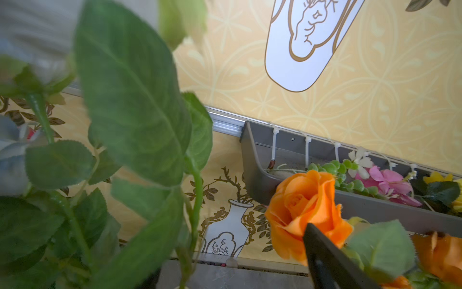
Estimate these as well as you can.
Q: If you extend the line from the green stem @ (84, 247) through the flower @ (302, 204) beyond the flower @ (302, 204), does it keep heading right or left horizontally? Return JSON.
A: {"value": "right"}
Q: If the photo were rotated 180 degrees, would the green stem @ (84, 247) be to the left or right of the flower @ (302, 204)? Return JSON.
A: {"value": "right"}
